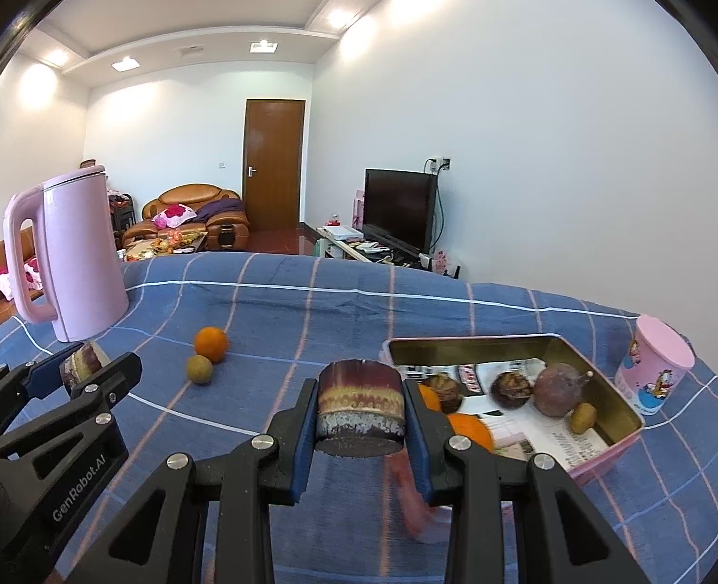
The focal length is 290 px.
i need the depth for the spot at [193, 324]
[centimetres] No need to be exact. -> About 30 cm from the camera.
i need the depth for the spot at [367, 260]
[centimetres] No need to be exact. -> About 169 cm from the camera.
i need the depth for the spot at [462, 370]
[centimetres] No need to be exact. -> About 25 cm from the camera.
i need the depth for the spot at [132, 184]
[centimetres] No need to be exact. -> About 294 cm from the camera.
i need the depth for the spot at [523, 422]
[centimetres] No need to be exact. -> About 20 cm from the camera.
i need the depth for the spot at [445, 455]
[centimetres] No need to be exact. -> About 7 cm from the camera.
